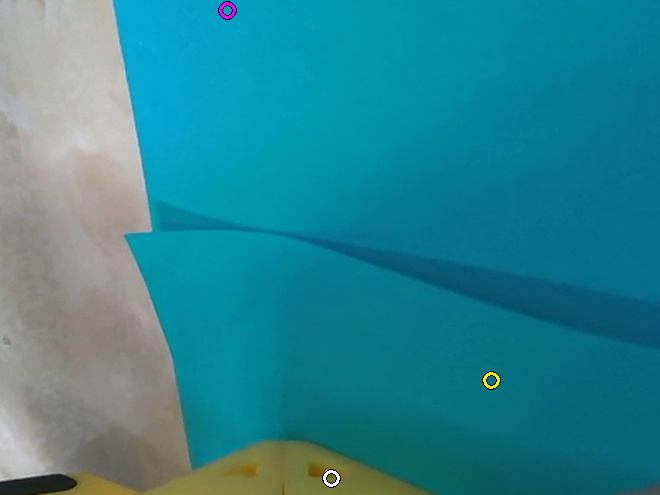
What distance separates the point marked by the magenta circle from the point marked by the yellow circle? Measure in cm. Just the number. 6.0
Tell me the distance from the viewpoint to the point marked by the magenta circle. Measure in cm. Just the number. 7.7
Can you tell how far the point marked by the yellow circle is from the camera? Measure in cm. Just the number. 6.5
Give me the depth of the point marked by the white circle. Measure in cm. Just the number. 7.6
